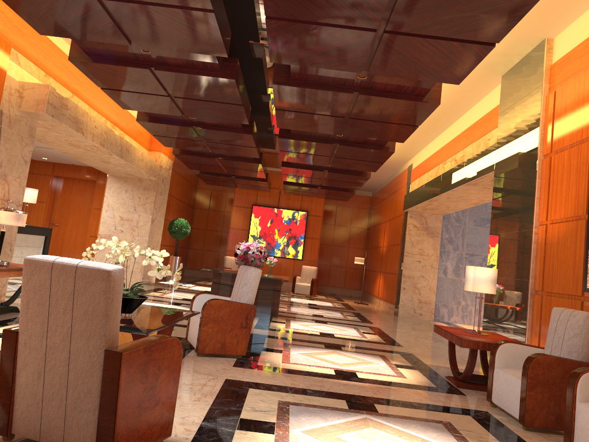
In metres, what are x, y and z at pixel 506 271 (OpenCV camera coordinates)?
(2.75, 0.92, 6.61)

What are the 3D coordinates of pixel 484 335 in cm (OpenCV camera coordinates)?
(207, 147, 555)

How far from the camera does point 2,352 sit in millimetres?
2589

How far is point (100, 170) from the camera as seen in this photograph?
1270 cm

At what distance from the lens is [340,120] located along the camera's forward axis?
777 cm

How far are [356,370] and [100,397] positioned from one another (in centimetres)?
363

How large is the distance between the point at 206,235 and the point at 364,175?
9610mm

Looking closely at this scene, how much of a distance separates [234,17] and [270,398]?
4.86 m

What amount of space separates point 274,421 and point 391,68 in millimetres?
3797

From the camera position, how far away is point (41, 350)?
252 centimetres

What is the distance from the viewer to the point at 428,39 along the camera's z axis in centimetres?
478

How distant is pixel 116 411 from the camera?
2359 millimetres

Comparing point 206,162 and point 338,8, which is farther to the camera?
point 206,162

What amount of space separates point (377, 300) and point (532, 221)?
35.0ft

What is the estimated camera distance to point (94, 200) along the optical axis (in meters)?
14.7

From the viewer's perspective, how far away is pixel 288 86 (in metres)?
6.54

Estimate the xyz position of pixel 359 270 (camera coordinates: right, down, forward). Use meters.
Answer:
(2.56, 2.75, 19.99)

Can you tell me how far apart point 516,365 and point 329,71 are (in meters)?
3.73

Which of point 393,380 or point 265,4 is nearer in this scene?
point 265,4

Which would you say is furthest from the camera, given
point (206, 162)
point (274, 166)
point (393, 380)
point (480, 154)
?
point (274, 166)

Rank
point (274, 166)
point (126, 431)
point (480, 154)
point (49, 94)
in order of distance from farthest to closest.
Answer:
point (274, 166)
point (480, 154)
point (49, 94)
point (126, 431)

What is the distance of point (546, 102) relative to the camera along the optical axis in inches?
243

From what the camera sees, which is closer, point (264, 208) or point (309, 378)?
point (309, 378)
